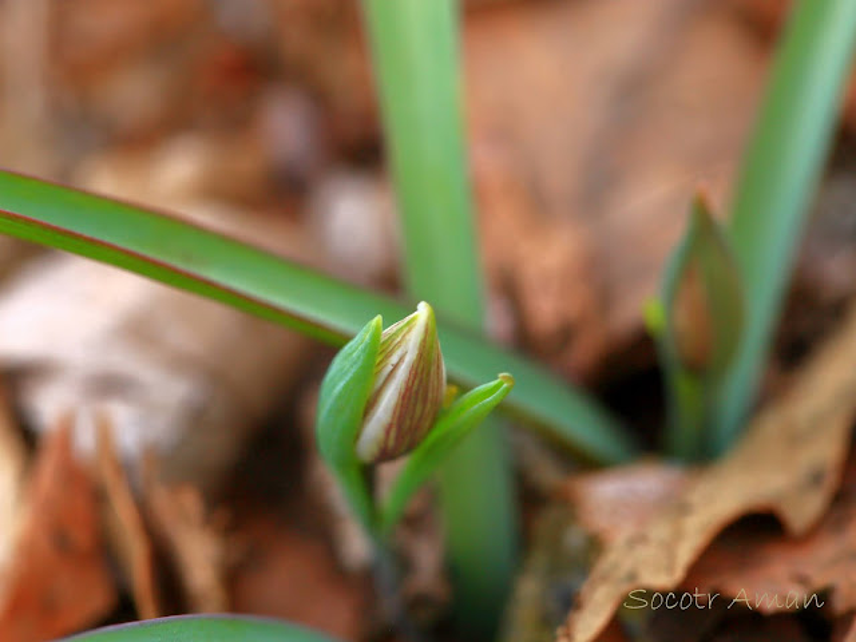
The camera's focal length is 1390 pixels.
**Looking at this photo, what's the depth of the flower bud seen at 403,388 (cm)? Digits only.**
15.0

**Looking at this photo, what's the depth of the green plant seen at 697,329 (cm)? Digits only.**
18.1

**Looking at this photo, what's the depth of the long green leaf seen at 348,417 (cm)? Digits only.**
15.3

